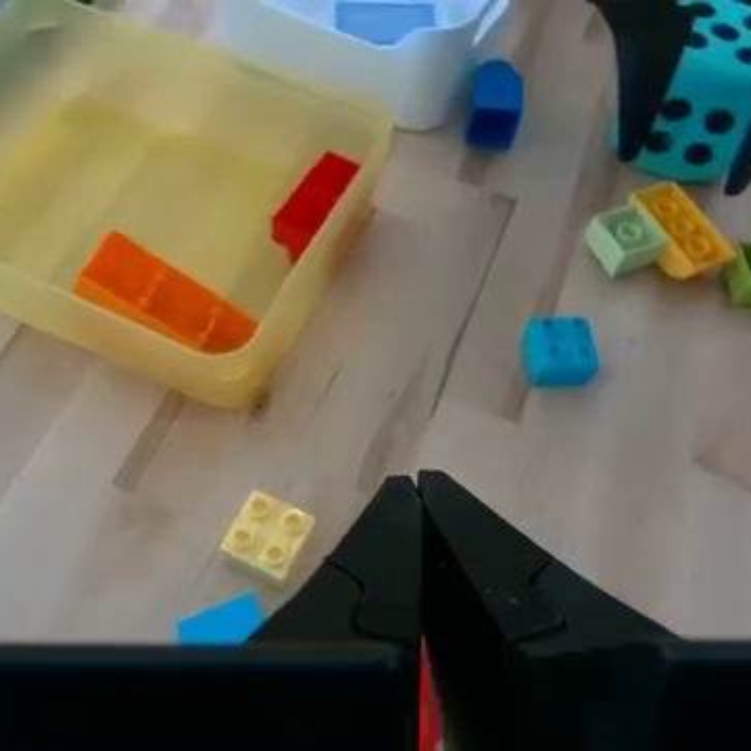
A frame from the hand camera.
[INFO] Euclidean distance the blue block at (x=222, y=622) to the yellow block at (x=270, y=530) (cm): 5
[INFO] the yellow block at (x=270, y=530) aperture needed (cm): 3
[INFO] depth at the yellow block at (x=270, y=530) (cm): 30
[INFO] sensor-to-blue block at (x=222, y=622) distance (cm): 27
